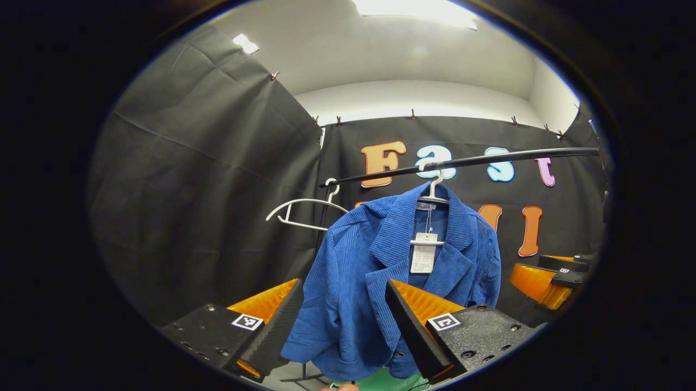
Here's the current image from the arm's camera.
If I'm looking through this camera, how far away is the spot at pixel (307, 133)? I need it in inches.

41.5 in

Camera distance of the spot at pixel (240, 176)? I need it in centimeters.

61.1 cm

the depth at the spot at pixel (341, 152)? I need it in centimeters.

109.8 cm

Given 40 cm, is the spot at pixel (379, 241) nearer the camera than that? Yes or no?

yes

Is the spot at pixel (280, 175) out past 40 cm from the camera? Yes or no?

yes

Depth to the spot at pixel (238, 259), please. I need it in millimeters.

565 mm

